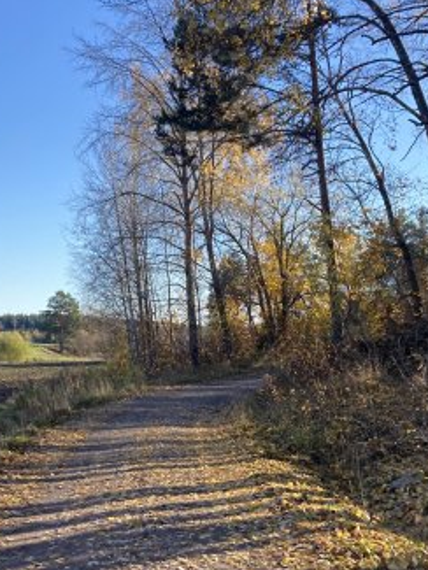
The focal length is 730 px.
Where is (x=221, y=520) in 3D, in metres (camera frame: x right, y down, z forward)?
(0.10, 2.76, 8.32)

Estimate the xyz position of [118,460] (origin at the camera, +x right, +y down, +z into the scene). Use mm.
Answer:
(-1611, 2958, 12000)

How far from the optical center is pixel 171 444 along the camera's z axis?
13.5 meters

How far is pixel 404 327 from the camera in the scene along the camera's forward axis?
18293mm

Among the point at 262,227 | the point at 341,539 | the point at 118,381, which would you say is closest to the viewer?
the point at 341,539

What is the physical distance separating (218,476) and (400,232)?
469 inches

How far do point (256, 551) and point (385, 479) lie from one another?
3721 millimetres

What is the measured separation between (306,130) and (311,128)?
0.15 metres

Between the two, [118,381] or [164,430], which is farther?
[118,381]

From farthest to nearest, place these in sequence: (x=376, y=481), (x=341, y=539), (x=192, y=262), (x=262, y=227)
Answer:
(x=262, y=227), (x=192, y=262), (x=376, y=481), (x=341, y=539)

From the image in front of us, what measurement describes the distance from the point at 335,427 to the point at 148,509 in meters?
5.26

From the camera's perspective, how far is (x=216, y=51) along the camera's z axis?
1114 cm

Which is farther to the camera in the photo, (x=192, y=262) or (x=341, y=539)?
(x=192, y=262)

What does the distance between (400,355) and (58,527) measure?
32.9 feet

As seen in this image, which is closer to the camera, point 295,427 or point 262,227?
point 295,427

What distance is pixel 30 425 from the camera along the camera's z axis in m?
15.5

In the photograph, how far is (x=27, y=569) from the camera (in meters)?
6.71

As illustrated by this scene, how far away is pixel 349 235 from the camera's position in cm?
1998

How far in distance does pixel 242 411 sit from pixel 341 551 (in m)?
10.6

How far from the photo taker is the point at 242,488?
980 centimetres

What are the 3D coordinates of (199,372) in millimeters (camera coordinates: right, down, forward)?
(-670, 3926, 32202)

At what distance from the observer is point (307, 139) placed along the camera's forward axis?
15710 millimetres

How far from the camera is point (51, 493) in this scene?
32.0 ft
